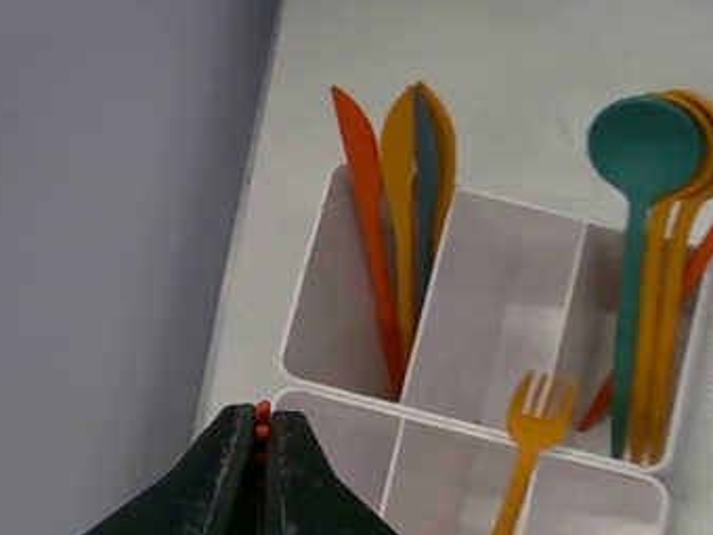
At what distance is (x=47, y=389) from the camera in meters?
0.428

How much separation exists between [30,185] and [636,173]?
0.943ft

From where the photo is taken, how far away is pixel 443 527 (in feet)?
1.301

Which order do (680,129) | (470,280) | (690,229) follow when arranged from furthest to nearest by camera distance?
(470,280) → (690,229) → (680,129)

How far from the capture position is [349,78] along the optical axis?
52.3 centimetres

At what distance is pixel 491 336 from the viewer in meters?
0.424

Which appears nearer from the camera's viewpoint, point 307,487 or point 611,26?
point 307,487

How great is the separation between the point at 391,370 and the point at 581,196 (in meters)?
0.136

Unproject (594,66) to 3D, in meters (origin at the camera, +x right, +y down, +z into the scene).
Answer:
(0.128, -0.108, 0.461)

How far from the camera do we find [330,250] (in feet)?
1.158

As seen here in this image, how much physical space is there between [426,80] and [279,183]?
109mm

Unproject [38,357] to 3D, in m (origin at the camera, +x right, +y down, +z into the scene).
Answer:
(-0.169, 0.048, 0.422)

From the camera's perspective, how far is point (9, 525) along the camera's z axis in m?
0.408

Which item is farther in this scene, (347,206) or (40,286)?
(40,286)

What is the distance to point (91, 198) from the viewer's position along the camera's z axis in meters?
0.453

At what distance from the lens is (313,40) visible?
54.3 centimetres

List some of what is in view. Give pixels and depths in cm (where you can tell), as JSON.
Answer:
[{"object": "thin red stick", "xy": [261, 414]}, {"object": "white compartmented plastic box", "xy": [504, 288], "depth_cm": 42.1}]

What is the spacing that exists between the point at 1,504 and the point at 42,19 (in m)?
0.249
